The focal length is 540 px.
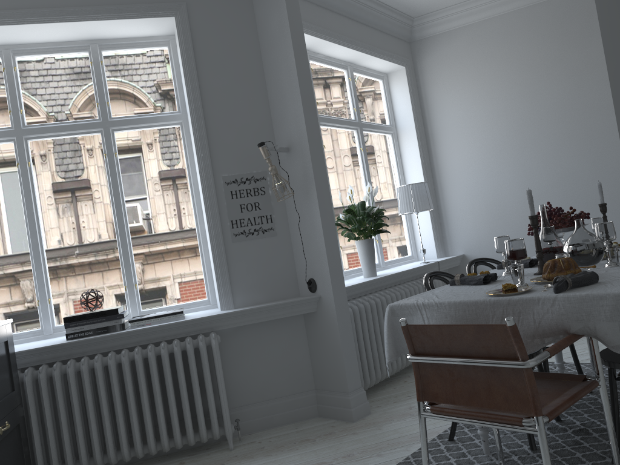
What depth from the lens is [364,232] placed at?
4481 millimetres

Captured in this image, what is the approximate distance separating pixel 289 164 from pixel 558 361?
7.24 feet

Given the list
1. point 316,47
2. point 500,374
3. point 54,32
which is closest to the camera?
point 500,374

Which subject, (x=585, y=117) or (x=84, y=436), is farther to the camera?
(x=585, y=117)

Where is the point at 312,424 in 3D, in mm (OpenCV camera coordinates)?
(14, 1275, 3572)

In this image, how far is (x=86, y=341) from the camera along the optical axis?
325cm

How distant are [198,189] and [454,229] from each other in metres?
2.91

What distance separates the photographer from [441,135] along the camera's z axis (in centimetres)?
567

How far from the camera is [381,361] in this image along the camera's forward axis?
4073 millimetres

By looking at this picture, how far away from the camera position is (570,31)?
16.8 feet

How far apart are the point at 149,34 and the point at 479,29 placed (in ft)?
11.0

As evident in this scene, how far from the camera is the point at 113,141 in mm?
3837

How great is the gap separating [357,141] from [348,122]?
0.75ft

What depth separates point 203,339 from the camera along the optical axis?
3.37 m

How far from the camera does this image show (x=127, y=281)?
3.78 m

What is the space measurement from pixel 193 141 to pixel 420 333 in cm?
233

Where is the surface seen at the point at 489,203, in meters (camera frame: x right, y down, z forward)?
(1.84, -0.30, 5.50)

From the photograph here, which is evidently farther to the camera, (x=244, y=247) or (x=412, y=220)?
(x=412, y=220)

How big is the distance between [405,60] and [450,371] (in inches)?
171

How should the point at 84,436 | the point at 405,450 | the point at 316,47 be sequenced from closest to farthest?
the point at 405,450 < the point at 84,436 < the point at 316,47

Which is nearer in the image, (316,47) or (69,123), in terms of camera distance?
(69,123)

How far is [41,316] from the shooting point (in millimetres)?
3653

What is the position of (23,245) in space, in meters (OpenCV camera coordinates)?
(-1.96, 0.09, 3.67)
